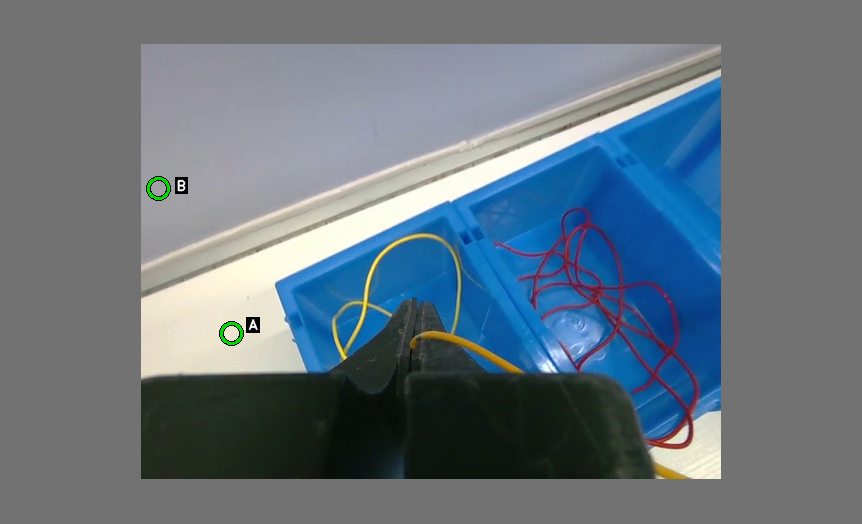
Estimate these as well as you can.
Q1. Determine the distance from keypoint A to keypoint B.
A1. approximately 15.6 centimetres

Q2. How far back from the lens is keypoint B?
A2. approximately 34.3 centimetres

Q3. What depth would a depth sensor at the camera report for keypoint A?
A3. approximately 37.0 centimetres

